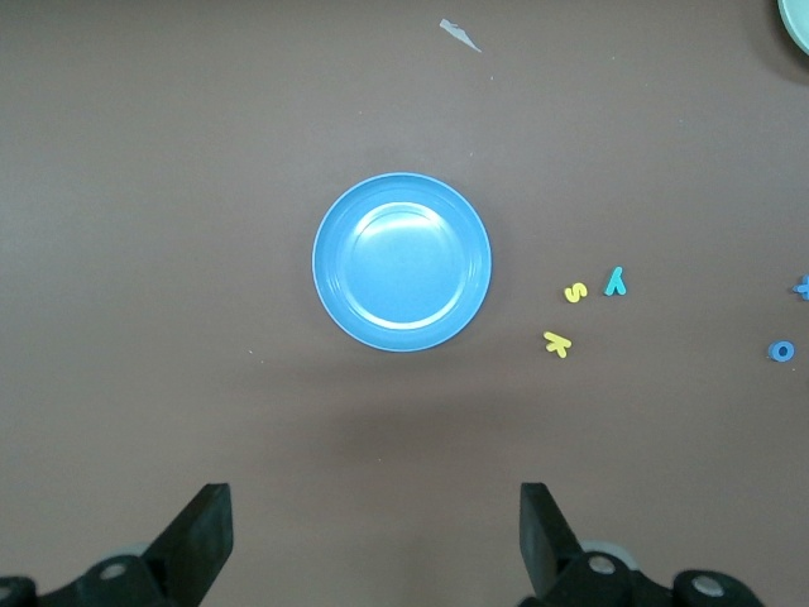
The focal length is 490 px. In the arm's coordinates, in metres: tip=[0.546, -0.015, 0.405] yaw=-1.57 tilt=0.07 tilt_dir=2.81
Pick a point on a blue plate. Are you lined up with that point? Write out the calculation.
Blue plate: at (400, 262)
Going straight down, the gripper lands at: (408, 308)
Offset right in the image ≈ -0.008 m
Offset up in the image ≈ 0.052 m
Image right, in the arm's axes = (cos(yaw), sin(yaw)) = (cos(-1.57), sin(-1.57)) = (0.001, -1.000)
Image up, in the arm's axes = (-sin(yaw), cos(yaw)) = (1.000, 0.001)
Move = offset right · image right + offset up · image up = -0.008 · (0.001, -1.000) + 0.052 · (1.000, 0.001) = (0.052, 0.008) m
Goal = tip + move = (0.546, -0.015) + (0.052, 0.008) = (0.598, -0.007) m
Distance to move = √(0.052² + 0.008²) = 0.053 m
Lined up (within 0.02 m)? 0.053 ≥ 0.02, so no
